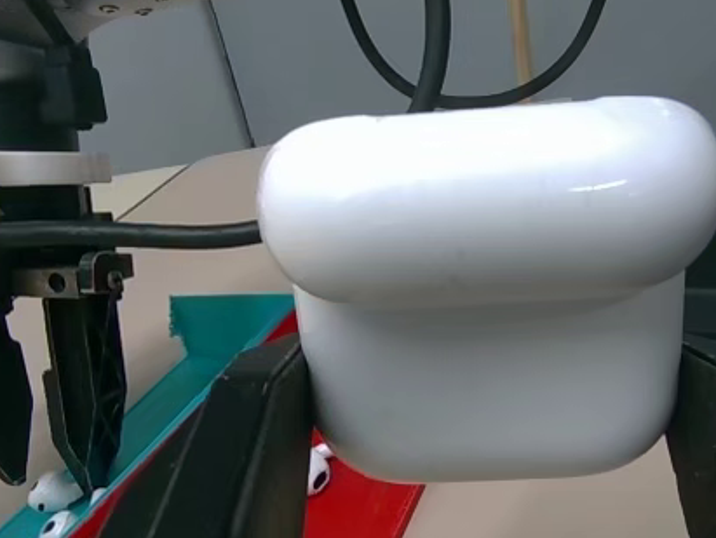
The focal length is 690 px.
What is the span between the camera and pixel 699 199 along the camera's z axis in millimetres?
67

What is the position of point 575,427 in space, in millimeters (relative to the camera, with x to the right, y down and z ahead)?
(28, 20, 84)

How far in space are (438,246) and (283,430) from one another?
0.094 feet

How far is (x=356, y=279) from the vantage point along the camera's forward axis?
0.237 feet

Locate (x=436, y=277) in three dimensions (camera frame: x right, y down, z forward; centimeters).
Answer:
(0.8, 0.1, 7.2)

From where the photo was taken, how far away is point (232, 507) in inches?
2.46

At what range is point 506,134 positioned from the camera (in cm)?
7.0

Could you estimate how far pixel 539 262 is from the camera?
0.069 m

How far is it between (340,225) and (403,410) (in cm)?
2.9

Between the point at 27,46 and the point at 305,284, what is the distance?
0.197 metres

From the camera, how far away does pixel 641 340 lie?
8.1 cm

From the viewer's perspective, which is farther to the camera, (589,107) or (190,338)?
(190,338)

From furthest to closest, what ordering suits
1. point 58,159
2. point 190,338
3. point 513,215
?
point 190,338, point 58,159, point 513,215

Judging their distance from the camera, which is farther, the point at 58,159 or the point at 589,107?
the point at 58,159

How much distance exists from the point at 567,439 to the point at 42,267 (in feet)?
0.563

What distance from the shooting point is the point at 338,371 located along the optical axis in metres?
0.087

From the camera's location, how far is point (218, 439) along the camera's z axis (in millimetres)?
71

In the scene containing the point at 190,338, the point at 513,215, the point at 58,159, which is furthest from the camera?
the point at 190,338

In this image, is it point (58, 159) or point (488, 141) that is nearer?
point (488, 141)

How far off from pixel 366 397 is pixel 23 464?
0.212 m

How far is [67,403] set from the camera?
0.225 meters

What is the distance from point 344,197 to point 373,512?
0.523 ft

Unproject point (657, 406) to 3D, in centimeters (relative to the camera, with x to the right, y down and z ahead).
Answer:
(3.8, 1.8, 8.4)
